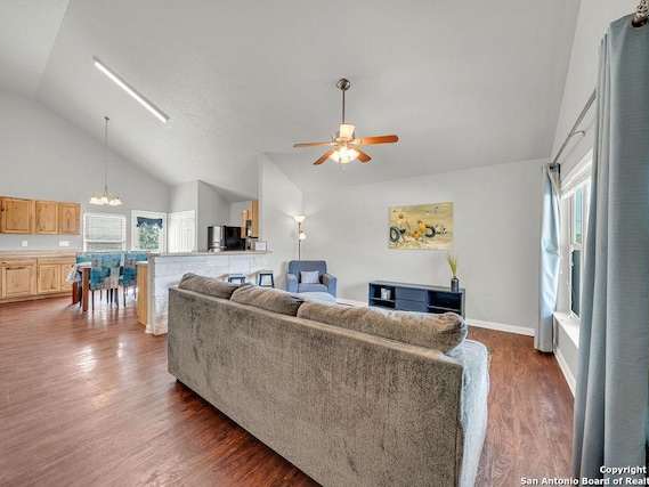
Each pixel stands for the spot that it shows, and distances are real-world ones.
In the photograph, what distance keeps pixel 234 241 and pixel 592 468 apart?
20.5ft

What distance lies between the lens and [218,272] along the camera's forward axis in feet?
14.9

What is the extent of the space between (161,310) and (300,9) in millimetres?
3906

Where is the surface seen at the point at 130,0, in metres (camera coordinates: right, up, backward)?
(-2.17, 2.71, -3.17)

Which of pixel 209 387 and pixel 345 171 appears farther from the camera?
pixel 345 171

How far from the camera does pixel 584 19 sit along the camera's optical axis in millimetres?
2355

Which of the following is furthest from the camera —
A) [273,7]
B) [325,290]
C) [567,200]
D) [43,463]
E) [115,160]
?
[115,160]

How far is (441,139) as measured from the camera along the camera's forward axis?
166 inches

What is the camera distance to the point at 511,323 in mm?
4440

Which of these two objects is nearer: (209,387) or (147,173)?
(209,387)

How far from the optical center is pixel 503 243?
448cm

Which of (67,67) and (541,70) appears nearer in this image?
(541,70)

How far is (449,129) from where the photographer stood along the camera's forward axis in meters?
3.99

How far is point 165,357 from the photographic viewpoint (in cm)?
312

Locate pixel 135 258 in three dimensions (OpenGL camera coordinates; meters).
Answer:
(-3.60, -0.28, -5.39)

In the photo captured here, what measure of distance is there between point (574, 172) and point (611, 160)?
209 centimetres

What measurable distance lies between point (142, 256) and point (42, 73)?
391 centimetres

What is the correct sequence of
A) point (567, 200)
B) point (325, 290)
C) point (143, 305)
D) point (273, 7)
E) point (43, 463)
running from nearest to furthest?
point (43, 463) < point (273, 7) < point (567, 200) < point (143, 305) < point (325, 290)

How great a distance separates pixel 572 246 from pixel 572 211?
40cm

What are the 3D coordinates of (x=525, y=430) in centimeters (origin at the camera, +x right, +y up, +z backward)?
(139, -130, -213)

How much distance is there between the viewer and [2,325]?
4.01m

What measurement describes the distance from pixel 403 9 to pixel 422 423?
316 centimetres

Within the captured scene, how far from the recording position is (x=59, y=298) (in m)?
5.98
